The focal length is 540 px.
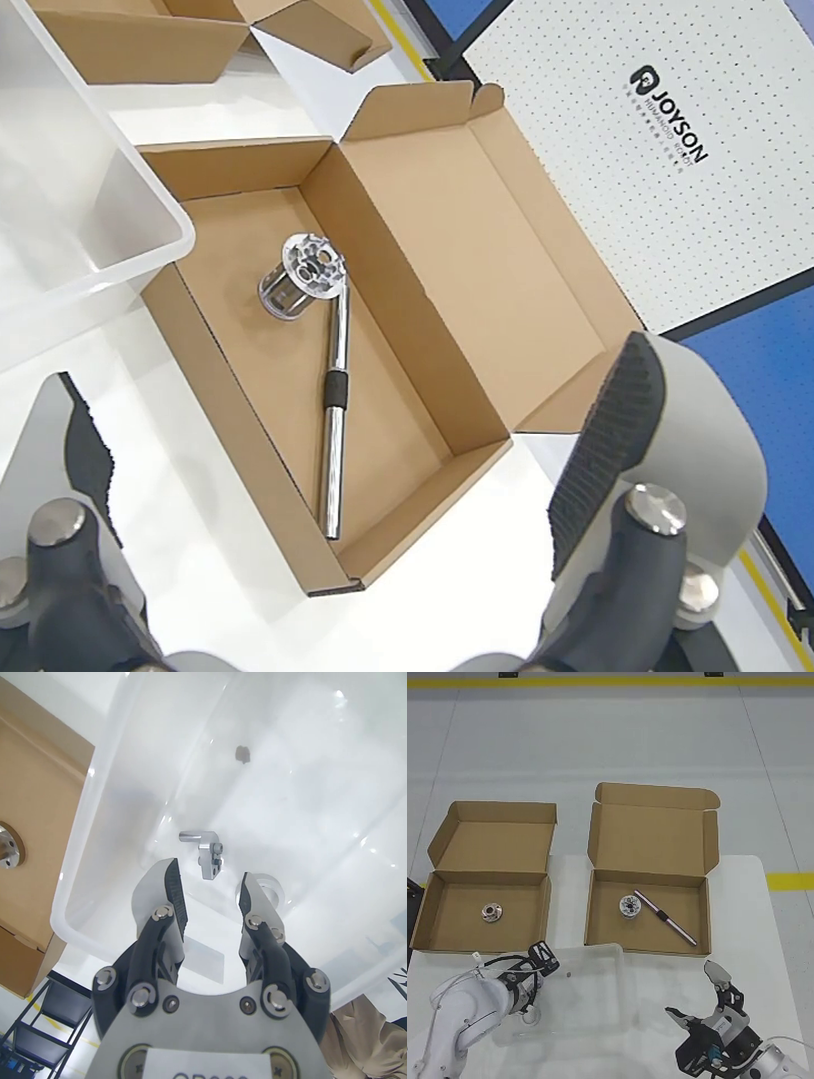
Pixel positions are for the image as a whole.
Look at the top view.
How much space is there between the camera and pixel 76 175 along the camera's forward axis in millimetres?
322

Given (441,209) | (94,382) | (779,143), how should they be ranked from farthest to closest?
(779,143), (441,209), (94,382)

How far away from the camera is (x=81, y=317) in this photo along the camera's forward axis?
0.966ft

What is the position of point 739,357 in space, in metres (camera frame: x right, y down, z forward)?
(1.207, 0.089, 1.998)

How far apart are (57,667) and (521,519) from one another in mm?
497

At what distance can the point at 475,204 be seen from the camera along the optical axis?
1.768 feet

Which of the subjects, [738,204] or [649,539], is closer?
[649,539]

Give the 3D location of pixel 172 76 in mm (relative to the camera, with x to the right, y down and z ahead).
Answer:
(-220, -238, 465)

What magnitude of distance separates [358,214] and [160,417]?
0.802 feet

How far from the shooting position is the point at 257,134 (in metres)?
0.521

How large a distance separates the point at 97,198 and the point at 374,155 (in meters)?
0.249

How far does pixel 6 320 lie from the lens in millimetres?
217

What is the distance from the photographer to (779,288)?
1.882 meters

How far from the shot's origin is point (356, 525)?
397 millimetres

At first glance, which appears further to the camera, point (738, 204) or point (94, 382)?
point (738, 204)

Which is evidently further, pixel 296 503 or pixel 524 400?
pixel 524 400

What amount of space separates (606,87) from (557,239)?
1.594 m

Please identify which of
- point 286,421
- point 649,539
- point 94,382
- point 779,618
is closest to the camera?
point 649,539

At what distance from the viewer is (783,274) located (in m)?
1.865

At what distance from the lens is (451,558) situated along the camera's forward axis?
445mm

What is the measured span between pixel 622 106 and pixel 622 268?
0.592 meters

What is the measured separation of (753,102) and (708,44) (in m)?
0.233

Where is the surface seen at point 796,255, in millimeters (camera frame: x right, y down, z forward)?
(1304, -262, 1816)
